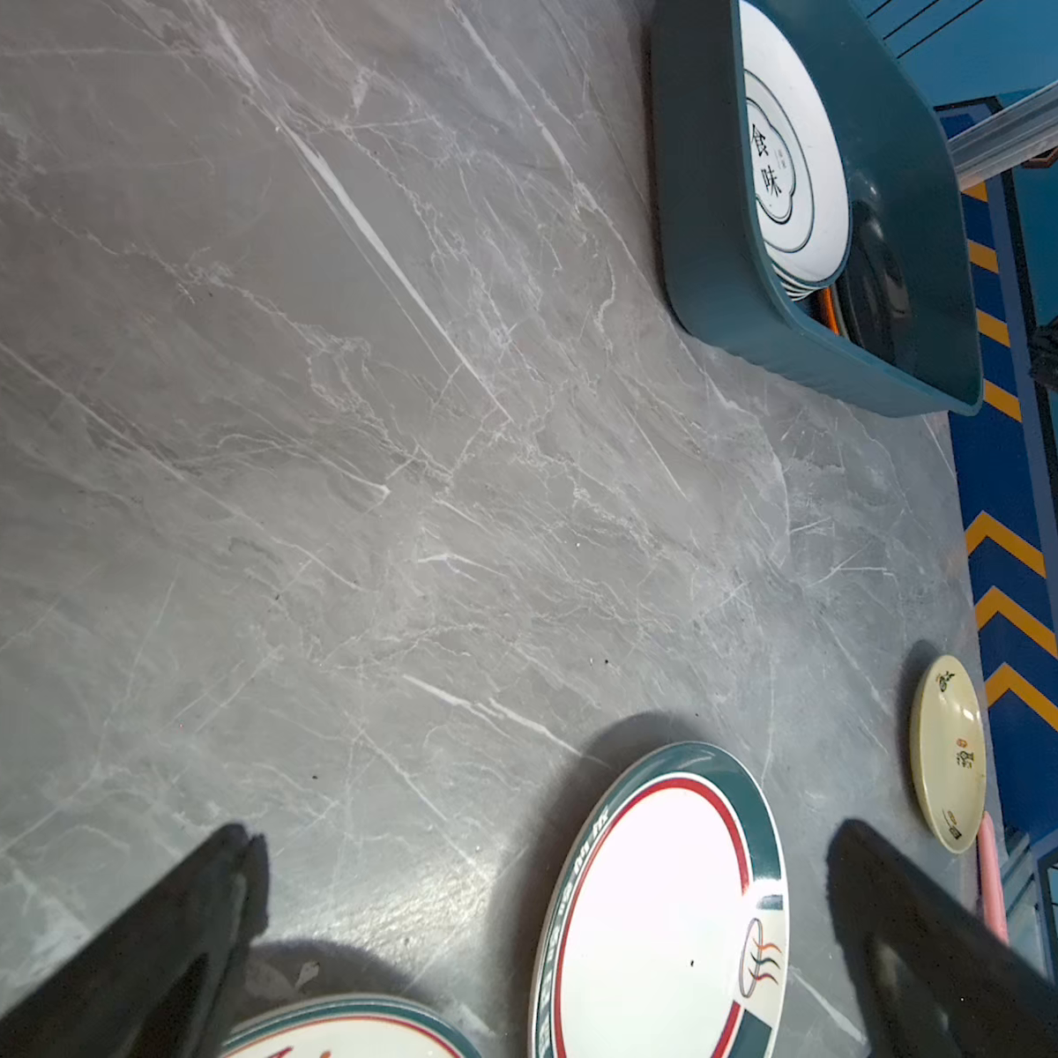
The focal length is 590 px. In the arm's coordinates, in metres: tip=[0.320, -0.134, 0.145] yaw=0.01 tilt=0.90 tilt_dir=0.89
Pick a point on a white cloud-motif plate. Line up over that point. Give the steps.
White cloud-motif plate: at (663, 960)
Spot straight below the gripper: (286, 747)
Error right in the picture: about 0.185 m
Error up in the picture: about -0.114 m
Picture right, in the arm's axes = (cos(yaw), sin(yaw)) = (cos(0.01), sin(0.01)) = (1.000, 0.010)
Picture up, in the arm's axes = (-sin(yaw), cos(yaw)) = (-0.010, 1.000)
Move = error right * picture right + error up * picture up = 0.185 * (1.000, 0.010) + (-0.114) * (-0.010, 1.000) = (0.186, -0.112) m
Goal = tip + move = (0.320, -0.134) + (0.186, -0.112) = (0.506, -0.246) m
Distance to move = sqrt(0.186^2 + (-0.112)^2) = 0.217 m
Already lined up (within 0.02 m)? 0.217 >= 0.02, so no
